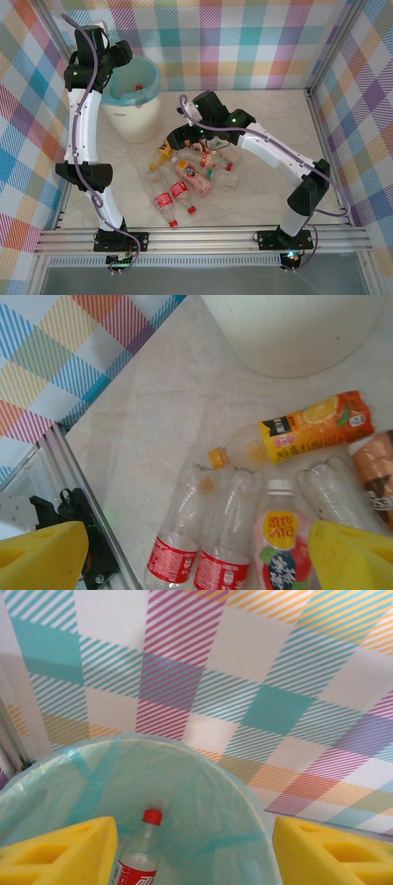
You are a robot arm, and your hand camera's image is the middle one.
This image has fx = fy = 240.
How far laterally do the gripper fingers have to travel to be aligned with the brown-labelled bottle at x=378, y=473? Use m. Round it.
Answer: About 0.19 m right, I think.
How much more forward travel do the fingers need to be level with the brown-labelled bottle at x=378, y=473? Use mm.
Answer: 142 mm ahead.
